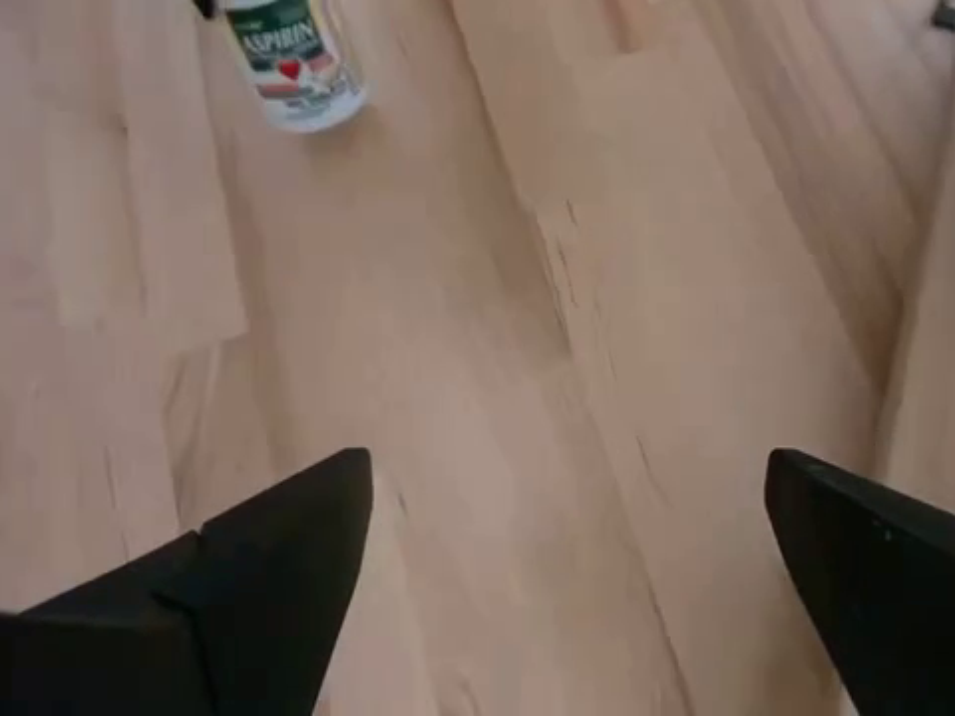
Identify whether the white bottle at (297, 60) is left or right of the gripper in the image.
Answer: Hmm, left.
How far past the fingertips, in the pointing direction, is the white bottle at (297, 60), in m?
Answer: Approximately 0.192 m.
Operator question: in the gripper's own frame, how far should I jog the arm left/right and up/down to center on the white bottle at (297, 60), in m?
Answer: Go 0.101 m left and 0.079 m up.
